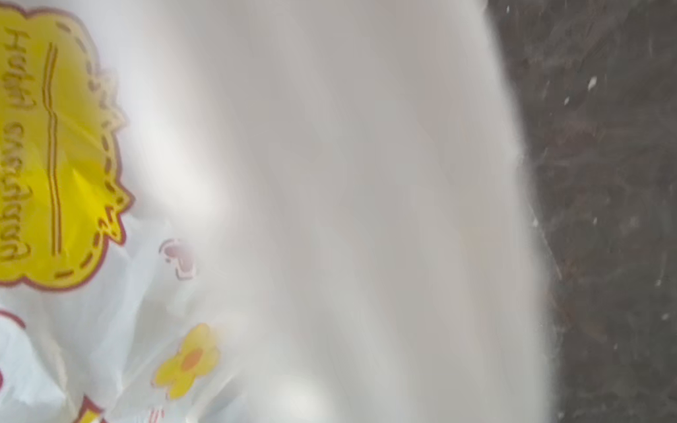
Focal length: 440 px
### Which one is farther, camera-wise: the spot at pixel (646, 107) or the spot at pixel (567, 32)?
spot at pixel (567, 32)

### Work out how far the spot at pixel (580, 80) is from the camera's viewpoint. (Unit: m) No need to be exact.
0.23

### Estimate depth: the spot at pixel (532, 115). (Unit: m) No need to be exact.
0.26

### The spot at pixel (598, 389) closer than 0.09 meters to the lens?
no

